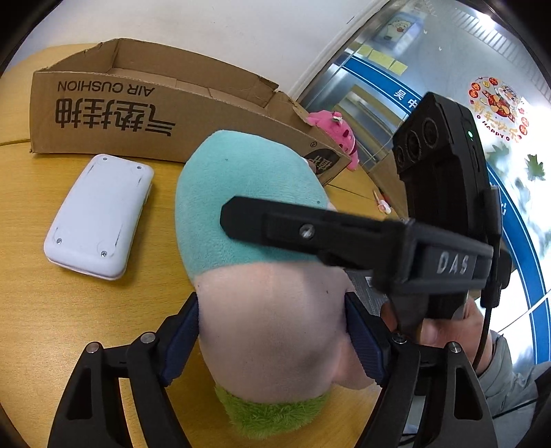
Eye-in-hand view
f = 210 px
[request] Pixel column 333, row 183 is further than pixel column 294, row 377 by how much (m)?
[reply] 0.361 m
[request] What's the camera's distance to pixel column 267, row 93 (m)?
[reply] 0.470 m
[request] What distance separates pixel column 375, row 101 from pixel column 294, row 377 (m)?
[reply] 1.060 m
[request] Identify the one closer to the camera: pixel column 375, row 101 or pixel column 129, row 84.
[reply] Pixel column 129, row 84
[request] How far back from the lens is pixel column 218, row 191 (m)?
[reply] 0.096 m
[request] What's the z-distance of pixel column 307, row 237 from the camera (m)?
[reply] 0.070 m
